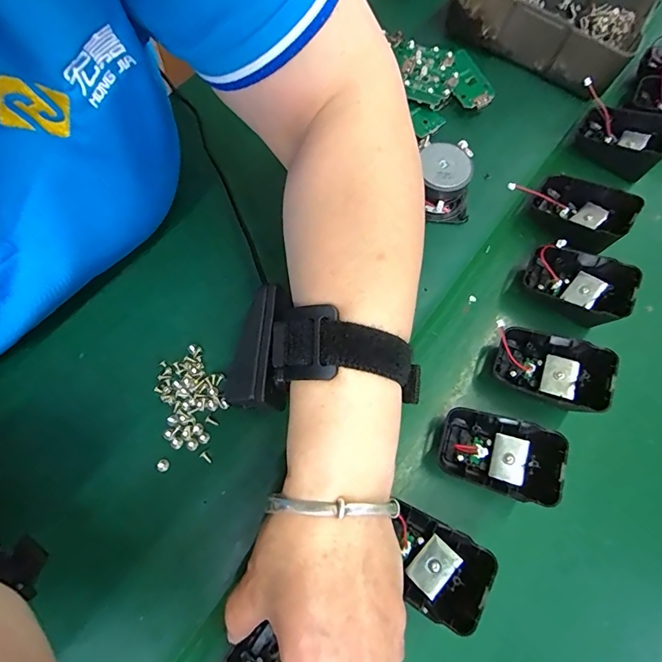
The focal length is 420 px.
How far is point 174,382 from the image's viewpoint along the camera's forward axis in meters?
0.276

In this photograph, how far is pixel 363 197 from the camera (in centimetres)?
19.2

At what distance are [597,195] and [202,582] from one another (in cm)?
38.1

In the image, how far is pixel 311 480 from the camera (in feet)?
0.605

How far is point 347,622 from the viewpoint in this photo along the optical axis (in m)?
0.169

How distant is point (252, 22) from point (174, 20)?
0.034m

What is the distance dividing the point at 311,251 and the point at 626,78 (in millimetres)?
411

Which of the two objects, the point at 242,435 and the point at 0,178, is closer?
the point at 0,178

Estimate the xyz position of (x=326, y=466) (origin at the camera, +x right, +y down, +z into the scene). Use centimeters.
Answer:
(-0.2, 5.9, 18.2)

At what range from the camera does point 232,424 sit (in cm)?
26.9

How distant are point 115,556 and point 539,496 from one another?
0.808ft

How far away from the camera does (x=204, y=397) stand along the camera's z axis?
0.273 metres

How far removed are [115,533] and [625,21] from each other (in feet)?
1.962

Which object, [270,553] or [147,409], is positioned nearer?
[270,553]

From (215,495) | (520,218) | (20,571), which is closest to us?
(20,571)

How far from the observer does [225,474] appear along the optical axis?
0.259m

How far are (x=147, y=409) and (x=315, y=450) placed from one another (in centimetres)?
14.0

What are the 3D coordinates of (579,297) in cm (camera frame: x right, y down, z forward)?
(18.0, -2.4, 30.1)

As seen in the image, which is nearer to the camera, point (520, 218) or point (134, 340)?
point (134, 340)

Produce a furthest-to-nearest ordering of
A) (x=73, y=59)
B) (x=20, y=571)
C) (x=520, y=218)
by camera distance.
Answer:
(x=520, y=218) → (x=20, y=571) → (x=73, y=59)

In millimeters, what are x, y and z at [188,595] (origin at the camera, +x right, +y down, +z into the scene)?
(-82, 152, 240)

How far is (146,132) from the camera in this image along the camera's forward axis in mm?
226

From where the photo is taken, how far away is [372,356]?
0.619ft
